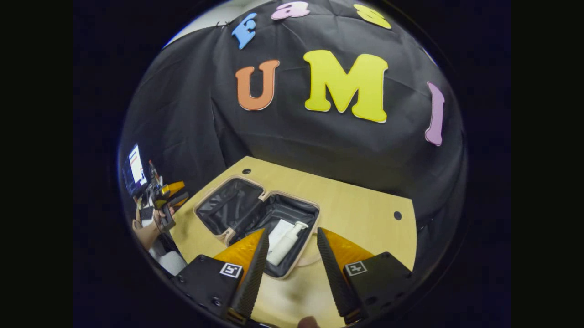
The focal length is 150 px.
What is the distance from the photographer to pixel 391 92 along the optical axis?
387mm

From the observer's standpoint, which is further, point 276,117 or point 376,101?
point 276,117

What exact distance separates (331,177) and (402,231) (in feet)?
1.568

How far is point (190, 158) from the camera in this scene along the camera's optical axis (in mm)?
790

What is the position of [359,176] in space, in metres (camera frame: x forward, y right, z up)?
(0.696, 0.355, 0.007)

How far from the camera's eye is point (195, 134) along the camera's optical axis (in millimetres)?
699

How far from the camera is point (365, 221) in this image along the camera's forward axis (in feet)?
1.708

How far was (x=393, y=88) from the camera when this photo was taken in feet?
1.214

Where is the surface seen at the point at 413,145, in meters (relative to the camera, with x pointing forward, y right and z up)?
(0.461, 0.530, 0.159)

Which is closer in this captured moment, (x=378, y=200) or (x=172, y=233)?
(x=172, y=233)

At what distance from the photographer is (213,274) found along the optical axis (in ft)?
0.199

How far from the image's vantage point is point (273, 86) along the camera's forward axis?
57.6cm

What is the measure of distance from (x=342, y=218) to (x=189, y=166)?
94.8 cm

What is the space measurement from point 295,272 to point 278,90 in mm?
810

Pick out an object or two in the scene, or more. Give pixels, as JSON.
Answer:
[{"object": "open suitcase", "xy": [258, 214]}]

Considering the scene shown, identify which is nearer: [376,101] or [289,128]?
[376,101]

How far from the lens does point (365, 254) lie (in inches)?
3.46

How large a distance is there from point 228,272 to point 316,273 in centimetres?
41.8
